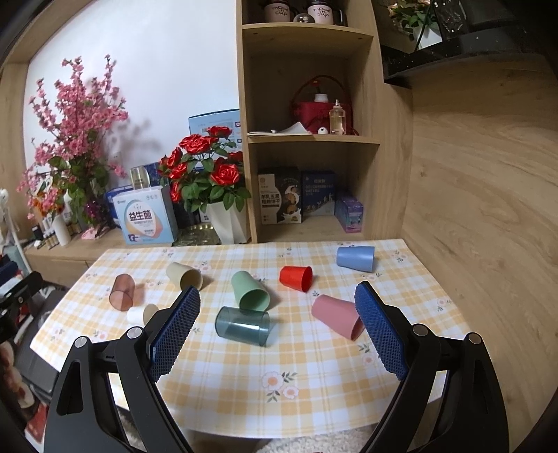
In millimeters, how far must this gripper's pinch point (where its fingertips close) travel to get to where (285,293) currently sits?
404

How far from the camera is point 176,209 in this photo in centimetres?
88.7

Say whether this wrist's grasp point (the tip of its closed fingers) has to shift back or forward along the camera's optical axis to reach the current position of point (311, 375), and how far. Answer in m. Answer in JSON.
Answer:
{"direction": "forward", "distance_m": 0.184}

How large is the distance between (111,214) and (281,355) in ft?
3.892

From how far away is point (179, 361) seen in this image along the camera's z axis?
1.100 feet

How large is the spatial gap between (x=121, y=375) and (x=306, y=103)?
875 mm

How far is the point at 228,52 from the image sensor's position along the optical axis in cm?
71.4

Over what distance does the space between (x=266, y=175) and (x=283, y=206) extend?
14.8cm

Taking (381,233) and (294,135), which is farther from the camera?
(381,233)

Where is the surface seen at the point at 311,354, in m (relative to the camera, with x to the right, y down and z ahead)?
(0.068, 0.231, 0.354)

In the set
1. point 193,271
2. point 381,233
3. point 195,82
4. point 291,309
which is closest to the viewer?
point 291,309

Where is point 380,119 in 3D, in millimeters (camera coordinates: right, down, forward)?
(323, -348, 544)

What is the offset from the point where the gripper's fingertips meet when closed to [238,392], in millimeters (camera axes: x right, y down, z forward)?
(-63, 236, 156)

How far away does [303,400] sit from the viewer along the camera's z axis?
0.882ft

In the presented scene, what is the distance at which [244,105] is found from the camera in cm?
53.1

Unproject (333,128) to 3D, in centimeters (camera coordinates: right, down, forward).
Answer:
(19.6, -35.1, 65.7)

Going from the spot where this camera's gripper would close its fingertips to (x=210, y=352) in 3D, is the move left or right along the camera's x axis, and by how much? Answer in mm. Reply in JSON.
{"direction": "left", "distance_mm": 130}

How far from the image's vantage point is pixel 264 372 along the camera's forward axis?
325mm

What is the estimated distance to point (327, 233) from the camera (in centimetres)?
83.2

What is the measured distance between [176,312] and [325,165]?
3.154ft

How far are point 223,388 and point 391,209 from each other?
0.715 m

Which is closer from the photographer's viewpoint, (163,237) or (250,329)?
(250,329)

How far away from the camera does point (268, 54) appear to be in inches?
26.09

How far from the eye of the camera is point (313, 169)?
3.122 ft

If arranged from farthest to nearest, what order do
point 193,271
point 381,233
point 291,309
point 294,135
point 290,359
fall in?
point 381,233 → point 294,135 → point 193,271 → point 291,309 → point 290,359

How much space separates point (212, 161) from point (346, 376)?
59.7cm

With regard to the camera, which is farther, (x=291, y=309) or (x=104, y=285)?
(x=104, y=285)
